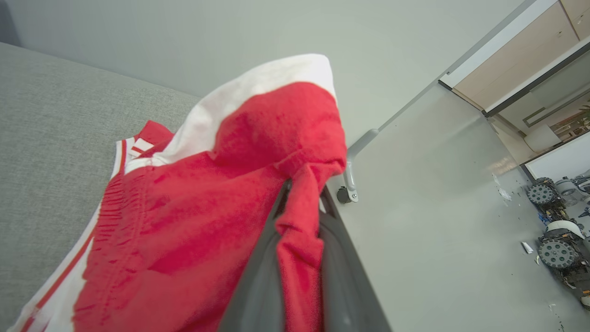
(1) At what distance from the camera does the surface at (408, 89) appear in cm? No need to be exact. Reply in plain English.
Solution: From the lens, the surface at (408, 89) is about 67 centimeters away.
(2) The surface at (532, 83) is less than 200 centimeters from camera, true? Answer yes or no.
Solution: No.
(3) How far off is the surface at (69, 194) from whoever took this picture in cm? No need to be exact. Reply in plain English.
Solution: Seen from the camera, the surface at (69, 194) lies at a depth of 17 centimeters.
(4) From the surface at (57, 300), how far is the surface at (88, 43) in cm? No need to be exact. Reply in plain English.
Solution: As the crow flies, the surface at (57, 300) to the surface at (88, 43) is 56 centimeters.
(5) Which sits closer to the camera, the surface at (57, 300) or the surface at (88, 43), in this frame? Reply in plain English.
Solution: For the surface at (57, 300) versus the surface at (88, 43), closer to the camera is the surface at (57, 300).
